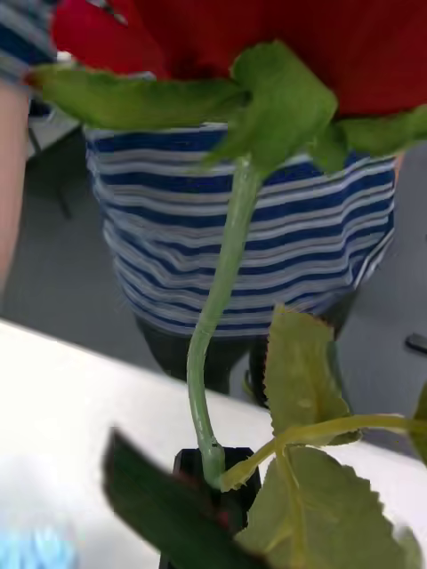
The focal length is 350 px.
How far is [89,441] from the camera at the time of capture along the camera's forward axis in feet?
1.533

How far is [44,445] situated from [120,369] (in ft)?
0.463

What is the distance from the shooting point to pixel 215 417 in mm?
473

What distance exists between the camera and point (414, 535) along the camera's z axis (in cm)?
36.8

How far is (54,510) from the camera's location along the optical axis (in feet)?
1.365

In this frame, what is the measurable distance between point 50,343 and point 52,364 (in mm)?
45

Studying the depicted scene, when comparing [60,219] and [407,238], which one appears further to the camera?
[60,219]

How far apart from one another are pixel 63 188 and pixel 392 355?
6.940ft

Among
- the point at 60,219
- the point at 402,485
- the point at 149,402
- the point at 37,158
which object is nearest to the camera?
the point at 402,485

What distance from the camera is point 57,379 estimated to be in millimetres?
536

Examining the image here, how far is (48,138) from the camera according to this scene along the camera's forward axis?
244.8 centimetres

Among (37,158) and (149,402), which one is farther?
(37,158)

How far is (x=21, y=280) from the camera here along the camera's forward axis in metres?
1.752

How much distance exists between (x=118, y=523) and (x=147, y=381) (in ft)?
0.584

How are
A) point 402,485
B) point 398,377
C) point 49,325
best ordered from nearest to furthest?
1. point 402,485
2. point 398,377
3. point 49,325

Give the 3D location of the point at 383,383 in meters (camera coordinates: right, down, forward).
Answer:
(0.609, 0.342, 1.209)

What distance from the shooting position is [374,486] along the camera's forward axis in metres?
0.401

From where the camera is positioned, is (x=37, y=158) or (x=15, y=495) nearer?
(x=15, y=495)

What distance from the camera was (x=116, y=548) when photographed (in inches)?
15.14

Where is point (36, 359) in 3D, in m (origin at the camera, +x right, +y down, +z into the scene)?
(-0.279, 0.120, 0.564)

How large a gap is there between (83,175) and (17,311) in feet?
3.807

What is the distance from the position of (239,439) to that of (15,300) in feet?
5.098

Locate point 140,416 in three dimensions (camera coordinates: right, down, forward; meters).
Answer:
(-0.094, 0.182, 0.484)
